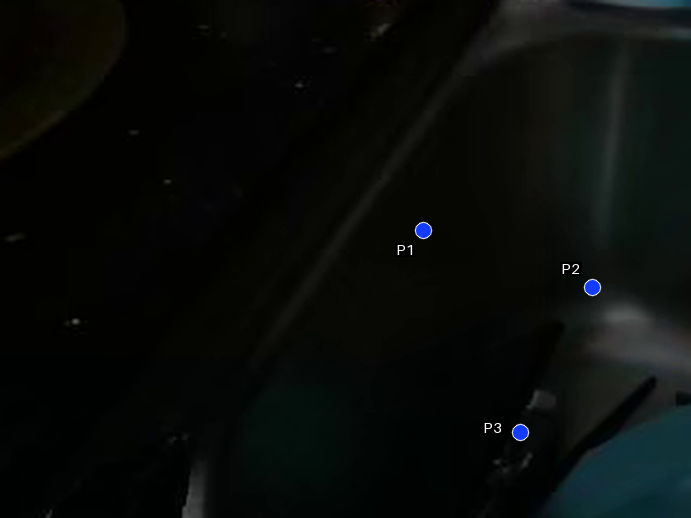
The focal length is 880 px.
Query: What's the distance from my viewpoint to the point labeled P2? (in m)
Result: approximately 0.484 m
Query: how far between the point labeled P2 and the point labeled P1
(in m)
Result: approximately 0.166 m
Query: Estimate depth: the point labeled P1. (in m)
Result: approximately 0.359 m
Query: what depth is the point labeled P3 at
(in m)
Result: approximately 0.452 m
